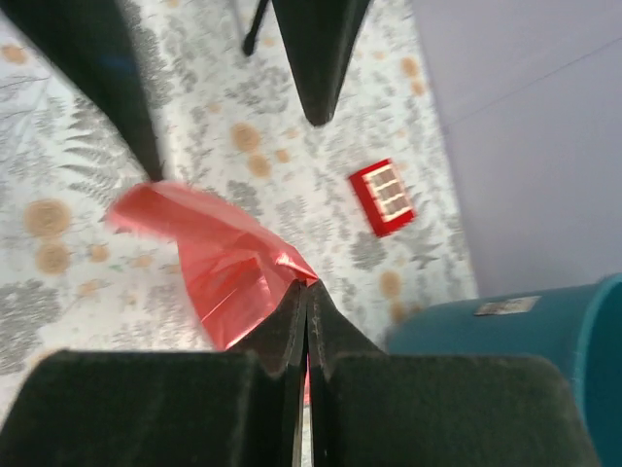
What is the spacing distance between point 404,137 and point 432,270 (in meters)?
0.222

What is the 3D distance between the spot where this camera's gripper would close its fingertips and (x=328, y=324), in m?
0.052

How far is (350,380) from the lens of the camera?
34mm

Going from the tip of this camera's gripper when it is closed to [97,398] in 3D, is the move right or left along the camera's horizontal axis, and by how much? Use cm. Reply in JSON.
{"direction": "left", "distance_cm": 1.6}

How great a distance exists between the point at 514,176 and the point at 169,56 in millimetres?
515

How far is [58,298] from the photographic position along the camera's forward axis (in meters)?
0.366

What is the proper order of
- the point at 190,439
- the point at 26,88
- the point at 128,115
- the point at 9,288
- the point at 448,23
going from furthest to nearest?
the point at 448,23
the point at 26,88
the point at 9,288
the point at 128,115
the point at 190,439

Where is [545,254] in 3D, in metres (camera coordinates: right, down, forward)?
(0.343, 0.024, 0.555)

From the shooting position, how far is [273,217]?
0.490m

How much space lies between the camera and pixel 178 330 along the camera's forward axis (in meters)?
0.412

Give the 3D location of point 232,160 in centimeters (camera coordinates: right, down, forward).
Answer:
(-9.8, -9.7, 47.9)

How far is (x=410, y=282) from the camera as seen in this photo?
1.893 ft

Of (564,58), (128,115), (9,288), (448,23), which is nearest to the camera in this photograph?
(128,115)

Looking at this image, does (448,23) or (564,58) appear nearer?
(564,58)

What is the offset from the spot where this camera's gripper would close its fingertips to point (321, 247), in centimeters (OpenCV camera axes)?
(1.5, -0.6, 36.5)

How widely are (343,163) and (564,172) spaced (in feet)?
0.999

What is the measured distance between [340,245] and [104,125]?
32.0cm

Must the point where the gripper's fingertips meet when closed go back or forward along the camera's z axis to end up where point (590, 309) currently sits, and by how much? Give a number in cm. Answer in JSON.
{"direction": "forward", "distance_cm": 15.2}

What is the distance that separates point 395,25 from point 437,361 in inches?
29.87

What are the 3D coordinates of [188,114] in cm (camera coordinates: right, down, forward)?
(-15.0, -15.0, 46.2)

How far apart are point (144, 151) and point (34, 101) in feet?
1.171

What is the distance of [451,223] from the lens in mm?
642

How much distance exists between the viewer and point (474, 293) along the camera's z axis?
640mm

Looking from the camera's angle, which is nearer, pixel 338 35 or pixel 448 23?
pixel 338 35

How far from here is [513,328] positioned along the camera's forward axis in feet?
1.165

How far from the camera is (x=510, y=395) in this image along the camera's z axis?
0.032m

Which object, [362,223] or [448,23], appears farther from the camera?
[448,23]
